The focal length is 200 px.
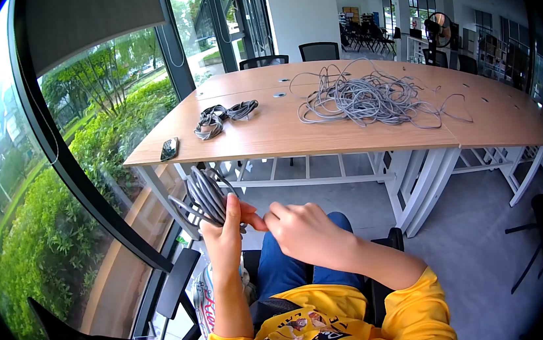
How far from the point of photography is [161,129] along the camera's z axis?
92.3 cm

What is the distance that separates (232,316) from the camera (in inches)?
9.82

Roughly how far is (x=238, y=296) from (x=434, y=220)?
48.13 inches

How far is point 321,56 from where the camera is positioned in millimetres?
2027

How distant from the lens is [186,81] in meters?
1.37

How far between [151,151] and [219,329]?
0.75 meters

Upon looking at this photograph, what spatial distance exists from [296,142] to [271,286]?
448 millimetres

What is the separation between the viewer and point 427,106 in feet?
2.31

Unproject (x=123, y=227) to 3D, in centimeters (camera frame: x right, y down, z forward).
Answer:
(-74.5, 29.8, 79.4)

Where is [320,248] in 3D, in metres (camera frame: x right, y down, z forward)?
(0.056, 0.090, 0.214)

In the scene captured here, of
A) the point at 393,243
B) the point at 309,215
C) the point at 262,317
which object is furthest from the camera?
the point at 393,243

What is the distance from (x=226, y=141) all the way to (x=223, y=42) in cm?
210.5

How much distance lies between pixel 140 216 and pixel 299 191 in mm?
1183

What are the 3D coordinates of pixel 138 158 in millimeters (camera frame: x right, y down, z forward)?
(-591, -47, 757)

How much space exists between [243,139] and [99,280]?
126.5 cm

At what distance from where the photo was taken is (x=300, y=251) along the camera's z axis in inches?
8.62

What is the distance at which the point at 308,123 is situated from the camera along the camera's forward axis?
718mm

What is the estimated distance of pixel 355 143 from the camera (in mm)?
596

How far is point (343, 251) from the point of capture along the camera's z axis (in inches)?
8.29

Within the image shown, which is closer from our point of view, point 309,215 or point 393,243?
point 309,215

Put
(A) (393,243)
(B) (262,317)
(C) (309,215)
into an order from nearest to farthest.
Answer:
(C) (309,215) < (B) (262,317) < (A) (393,243)

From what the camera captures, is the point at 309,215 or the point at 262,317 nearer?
the point at 309,215
